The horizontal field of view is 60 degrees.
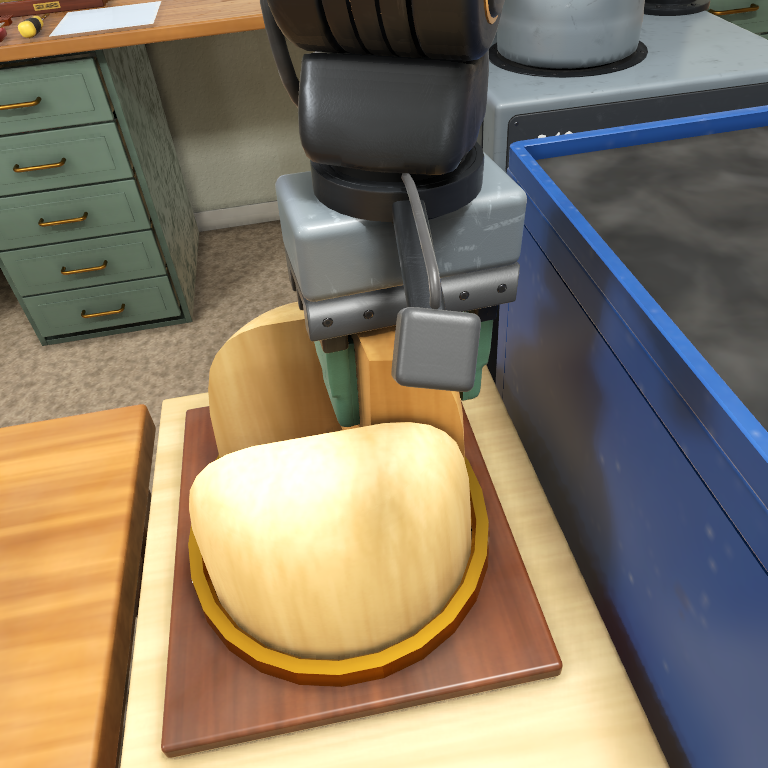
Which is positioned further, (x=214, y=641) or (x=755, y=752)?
(x=214, y=641)

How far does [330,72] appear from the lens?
232 millimetres

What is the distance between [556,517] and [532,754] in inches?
6.67

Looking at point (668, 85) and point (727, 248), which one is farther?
point (668, 85)

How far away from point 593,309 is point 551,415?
0.109 meters

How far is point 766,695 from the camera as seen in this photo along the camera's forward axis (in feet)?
0.785

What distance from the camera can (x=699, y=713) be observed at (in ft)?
0.961

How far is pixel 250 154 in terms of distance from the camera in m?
2.255

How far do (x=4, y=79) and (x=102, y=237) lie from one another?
0.412 meters

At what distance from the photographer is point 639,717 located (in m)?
0.319

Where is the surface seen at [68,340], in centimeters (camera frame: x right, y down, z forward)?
(-92.9, -12.8, 194.7)

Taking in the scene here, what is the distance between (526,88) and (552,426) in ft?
1.141

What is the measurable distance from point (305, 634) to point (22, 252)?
5.705ft

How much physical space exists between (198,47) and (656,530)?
2145 millimetres

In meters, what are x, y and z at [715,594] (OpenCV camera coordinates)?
(0.131, 0.083, 0.262)

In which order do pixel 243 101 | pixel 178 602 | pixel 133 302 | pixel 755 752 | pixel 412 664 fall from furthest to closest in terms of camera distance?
pixel 243 101
pixel 133 302
pixel 178 602
pixel 412 664
pixel 755 752

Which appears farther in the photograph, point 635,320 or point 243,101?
point 243,101

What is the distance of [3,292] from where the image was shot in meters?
2.186

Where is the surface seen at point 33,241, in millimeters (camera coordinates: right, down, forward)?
(-908, -369, 1713)

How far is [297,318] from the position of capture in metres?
0.367

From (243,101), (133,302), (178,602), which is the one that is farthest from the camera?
(243,101)

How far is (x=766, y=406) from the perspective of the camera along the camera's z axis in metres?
0.247

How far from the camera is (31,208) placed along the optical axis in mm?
1654
